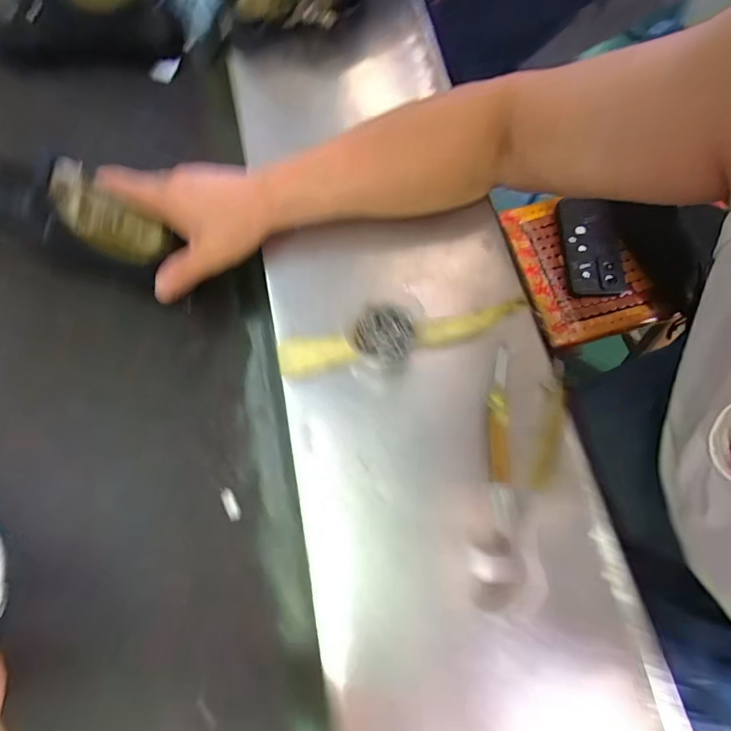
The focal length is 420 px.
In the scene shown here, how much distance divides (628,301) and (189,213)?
23.80 inches

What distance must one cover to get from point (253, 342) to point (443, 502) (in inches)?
9.36

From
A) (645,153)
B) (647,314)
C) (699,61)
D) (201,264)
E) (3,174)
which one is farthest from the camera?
(647,314)

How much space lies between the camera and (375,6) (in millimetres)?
499

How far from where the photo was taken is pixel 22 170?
44.2 centimetres

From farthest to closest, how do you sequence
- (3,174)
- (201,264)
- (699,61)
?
(3,174) → (201,264) → (699,61)

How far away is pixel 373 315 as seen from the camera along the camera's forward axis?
0.340m

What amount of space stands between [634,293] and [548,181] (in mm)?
384

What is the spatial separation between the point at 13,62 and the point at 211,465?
541 millimetres

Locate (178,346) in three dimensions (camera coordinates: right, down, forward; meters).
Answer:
(-0.178, -0.018, 0.399)

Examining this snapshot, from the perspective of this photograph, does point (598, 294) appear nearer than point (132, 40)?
No

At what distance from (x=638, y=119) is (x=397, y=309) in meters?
0.208

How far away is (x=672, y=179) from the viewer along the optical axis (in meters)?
0.294

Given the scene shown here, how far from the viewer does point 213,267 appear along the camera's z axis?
1.213 ft

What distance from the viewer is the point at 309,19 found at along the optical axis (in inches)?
18.03

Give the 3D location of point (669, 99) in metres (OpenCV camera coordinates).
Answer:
(0.196, -0.172, 0.270)

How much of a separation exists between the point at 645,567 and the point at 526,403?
1.005ft

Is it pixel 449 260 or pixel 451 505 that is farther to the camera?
pixel 449 260

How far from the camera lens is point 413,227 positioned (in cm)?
39.5

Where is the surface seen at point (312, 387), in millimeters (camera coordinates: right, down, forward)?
(-46, 19, 356)

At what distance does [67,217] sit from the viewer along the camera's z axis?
0.338 metres

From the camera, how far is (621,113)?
28.5 cm

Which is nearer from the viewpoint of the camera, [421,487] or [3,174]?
[421,487]
